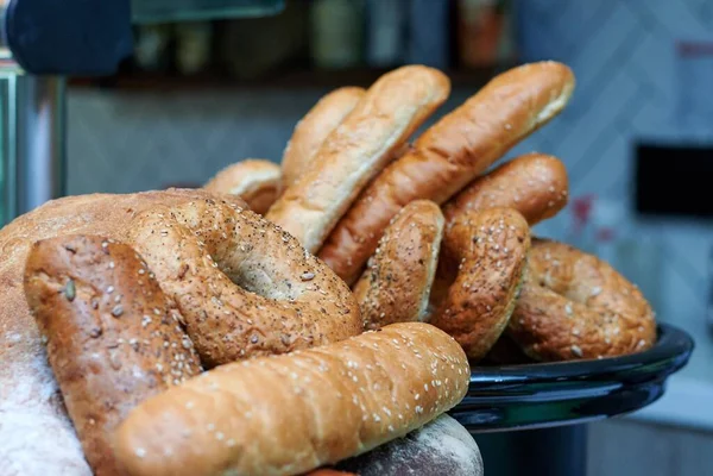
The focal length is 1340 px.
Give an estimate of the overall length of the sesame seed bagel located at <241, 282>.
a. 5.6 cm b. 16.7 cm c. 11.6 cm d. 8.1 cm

c. 11.6 cm

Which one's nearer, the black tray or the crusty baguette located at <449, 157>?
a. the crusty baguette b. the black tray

b. the black tray

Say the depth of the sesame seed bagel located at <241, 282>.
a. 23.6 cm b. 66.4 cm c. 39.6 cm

b. 66.4 cm

